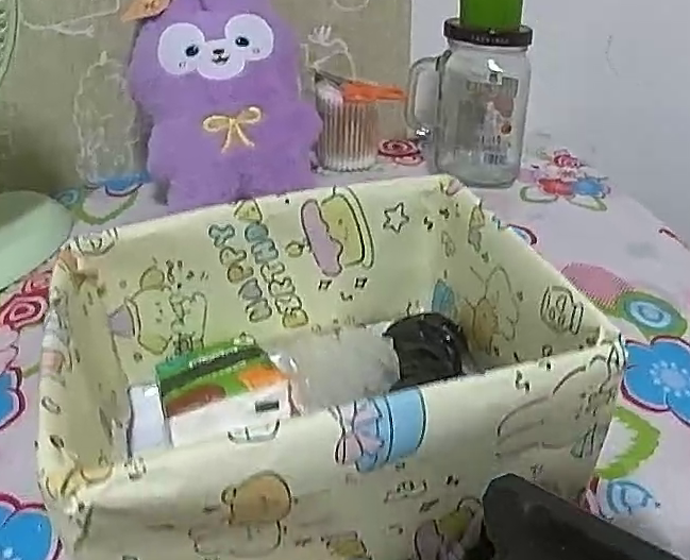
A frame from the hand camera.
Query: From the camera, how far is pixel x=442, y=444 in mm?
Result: 195 millimeters.
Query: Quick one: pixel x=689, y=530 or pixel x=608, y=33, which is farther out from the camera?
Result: Pixel x=608, y=33.
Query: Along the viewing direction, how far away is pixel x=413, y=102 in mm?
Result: 568 millimeters.
